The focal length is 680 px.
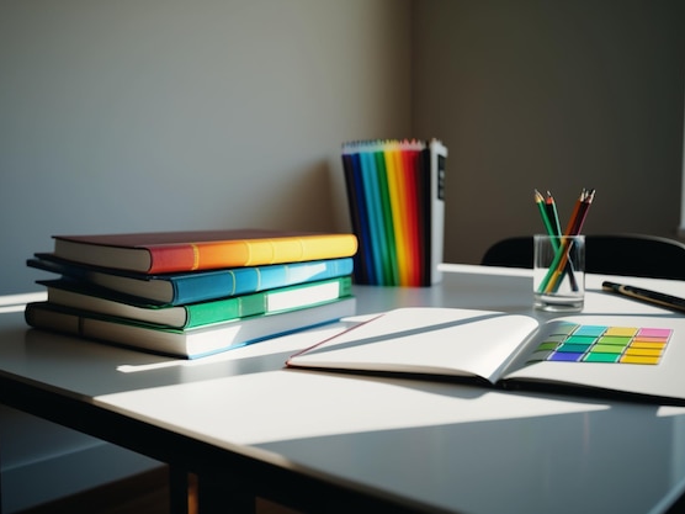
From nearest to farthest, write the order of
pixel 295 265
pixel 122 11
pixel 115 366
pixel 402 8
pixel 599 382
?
1. pixel 599 382
2. pixel 115 366
3. pixel 295 265
4. pixel 122 11
5. pixel 402 8

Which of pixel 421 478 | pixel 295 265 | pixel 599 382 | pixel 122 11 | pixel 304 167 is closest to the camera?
pixel 421 478

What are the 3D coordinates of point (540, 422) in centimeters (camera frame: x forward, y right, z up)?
(45, 13, -11)

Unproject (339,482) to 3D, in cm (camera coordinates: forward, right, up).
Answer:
(36, 0, -12)

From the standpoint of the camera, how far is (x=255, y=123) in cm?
190

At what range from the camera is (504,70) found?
2.27 metres

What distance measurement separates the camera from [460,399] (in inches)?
19.8

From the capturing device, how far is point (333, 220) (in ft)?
7.27

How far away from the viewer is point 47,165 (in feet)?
4.72

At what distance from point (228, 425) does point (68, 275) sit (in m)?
0.40

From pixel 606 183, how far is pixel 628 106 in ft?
0.76

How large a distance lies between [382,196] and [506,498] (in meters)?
0.85

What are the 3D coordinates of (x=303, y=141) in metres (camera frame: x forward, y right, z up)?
(2.05, -0.12, 0.35)

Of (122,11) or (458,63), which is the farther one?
(458,63)

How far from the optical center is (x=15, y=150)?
138cm

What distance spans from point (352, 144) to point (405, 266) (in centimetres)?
23

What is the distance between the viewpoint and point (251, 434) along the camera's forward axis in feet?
1.41

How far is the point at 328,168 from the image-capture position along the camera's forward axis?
2.14 metres

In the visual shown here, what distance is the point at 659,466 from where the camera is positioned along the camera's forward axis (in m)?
0.38

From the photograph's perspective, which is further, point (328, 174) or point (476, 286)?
point (328, 174)

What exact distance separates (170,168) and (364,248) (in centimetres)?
71

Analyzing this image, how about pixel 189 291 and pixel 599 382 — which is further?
pixel 189 291

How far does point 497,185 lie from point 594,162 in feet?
1.10
